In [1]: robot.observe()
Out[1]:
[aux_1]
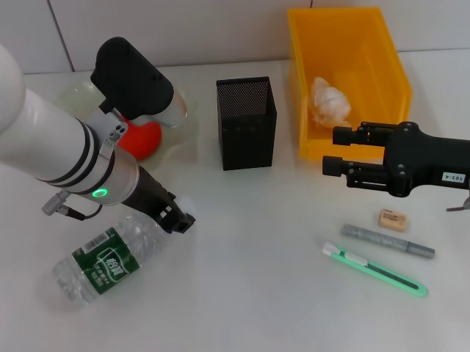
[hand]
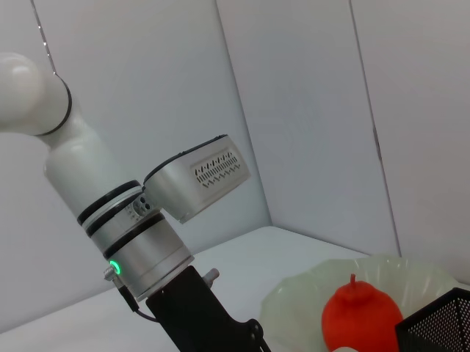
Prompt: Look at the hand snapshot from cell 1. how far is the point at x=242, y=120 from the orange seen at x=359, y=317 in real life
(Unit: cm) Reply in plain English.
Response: The distance separating the orange seen at x=359, y=317 and the point at x=242, y=120 is roughly 58.0 centimeters.

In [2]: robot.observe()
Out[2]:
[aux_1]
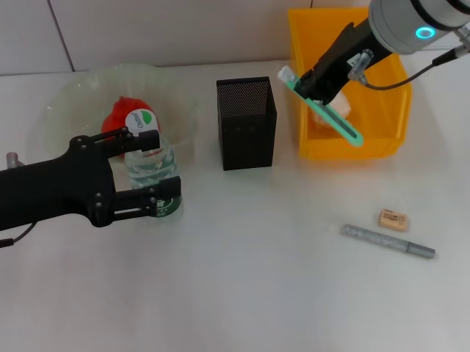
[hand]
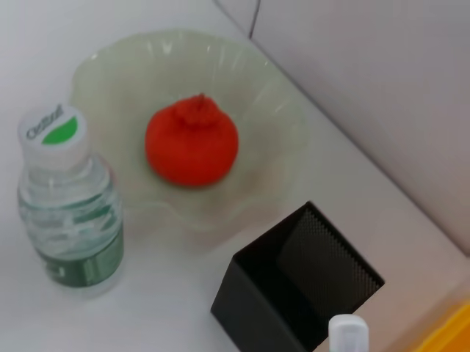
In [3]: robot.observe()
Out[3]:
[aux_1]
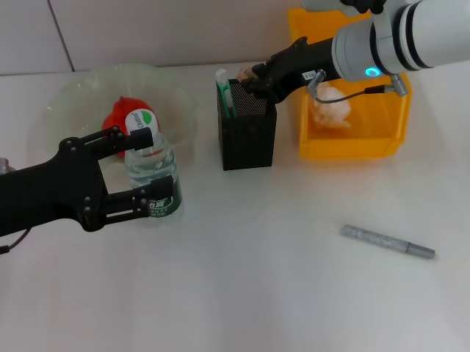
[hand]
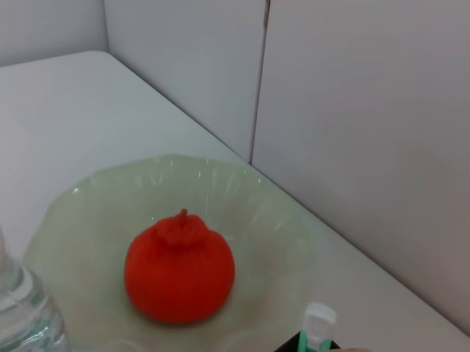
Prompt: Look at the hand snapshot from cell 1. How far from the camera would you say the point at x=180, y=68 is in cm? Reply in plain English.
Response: The distance between the lens and the point at x=180, y=68 is 89.3 centimeters.

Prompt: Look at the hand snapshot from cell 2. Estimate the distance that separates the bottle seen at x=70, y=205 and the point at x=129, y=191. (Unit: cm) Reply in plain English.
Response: The distance from the bottle seen at x=70, y=205 to the point at x=129, y=191 is 15.3 centimeters.

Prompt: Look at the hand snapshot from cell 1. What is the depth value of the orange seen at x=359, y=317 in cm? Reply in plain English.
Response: The photo places the orange seen at x=359, y=317 at a depth of 46.3 centimeters.

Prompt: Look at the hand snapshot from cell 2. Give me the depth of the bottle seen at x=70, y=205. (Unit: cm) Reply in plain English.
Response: Relative to the camera, the bottle seen at x=70, y=205 sits at a depth of 25.0 centimeters.

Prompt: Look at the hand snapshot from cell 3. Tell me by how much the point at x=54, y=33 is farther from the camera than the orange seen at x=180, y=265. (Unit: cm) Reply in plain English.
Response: With the orange seen at x=180, y=265 set to zero depth, the point at x=54, y=33 sits at 37.6 centimeters.

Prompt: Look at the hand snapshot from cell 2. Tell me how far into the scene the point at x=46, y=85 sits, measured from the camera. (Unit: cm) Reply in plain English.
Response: The point at x=46, y=85 is at a depth of 45.2 centimeters.

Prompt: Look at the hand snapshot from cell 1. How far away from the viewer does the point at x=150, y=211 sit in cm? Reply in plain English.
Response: The camera's distance to the point at x=150, y=211 comes out to 36.9 centimeters.

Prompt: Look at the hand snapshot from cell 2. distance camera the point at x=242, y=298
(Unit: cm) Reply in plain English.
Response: The distance between the lens and the point at x=242, y=298 is 28.9 centimeters.

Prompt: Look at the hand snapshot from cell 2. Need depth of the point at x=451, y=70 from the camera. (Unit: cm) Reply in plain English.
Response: Measured from the camera, the point at x=451, y=70 is 36.3 centimeters away.

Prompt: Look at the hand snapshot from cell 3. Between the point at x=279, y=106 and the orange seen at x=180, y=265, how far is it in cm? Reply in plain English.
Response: As the crow flies, the orange seen at x=180, y=265 to the point at x=279, y=106 is 20.2 centimeters.

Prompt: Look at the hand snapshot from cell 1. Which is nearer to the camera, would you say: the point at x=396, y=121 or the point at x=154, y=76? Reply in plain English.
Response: Between the point at x=396, y=121 and the point at x=154, y=76, the one that comes first in depth is the point at x=396, y=121.

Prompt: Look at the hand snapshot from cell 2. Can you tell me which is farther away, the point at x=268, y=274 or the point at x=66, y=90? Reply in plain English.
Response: Comparing how far the point at x=268, y=274 and the point at x=66, y=90 are from the camera, the farther is the point at x=66, y=90.

